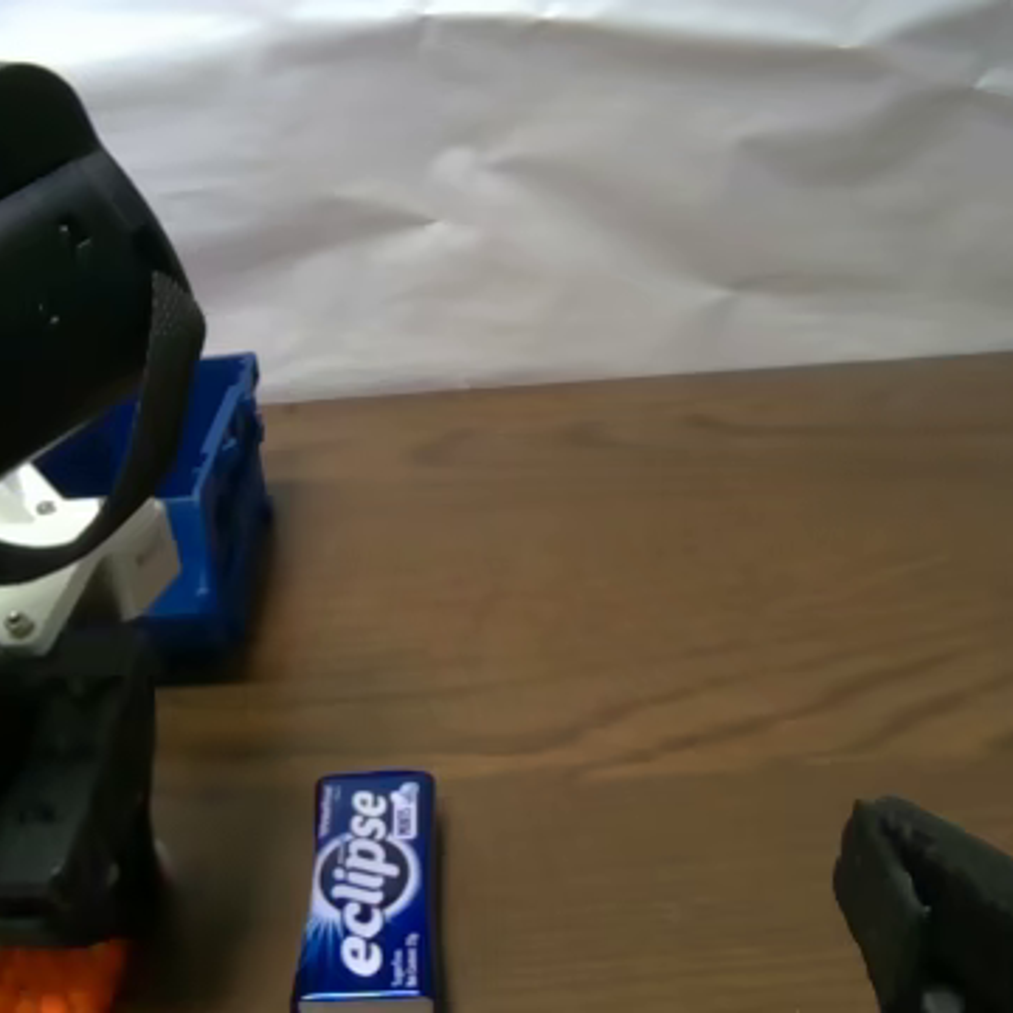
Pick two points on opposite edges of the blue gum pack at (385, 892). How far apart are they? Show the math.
Real span ≈ 3.6 cm
Opposite edges: (310, 892), (434, 892)
Span in pixels = 434 − 310 = 124 px
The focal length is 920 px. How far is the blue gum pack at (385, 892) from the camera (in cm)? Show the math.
Distance from the camera = focal length × real span / span in pixels = 920 × 3.6 / 124 = 26.7 cm
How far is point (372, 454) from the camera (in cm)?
55.1
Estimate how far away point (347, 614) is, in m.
0.42
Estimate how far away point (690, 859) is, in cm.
28.8
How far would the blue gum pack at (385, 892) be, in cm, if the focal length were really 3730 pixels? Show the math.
Distance from the camera = focal length × real span / span in pixels = 3730 × 3.6 / 124 = 108.3 cm
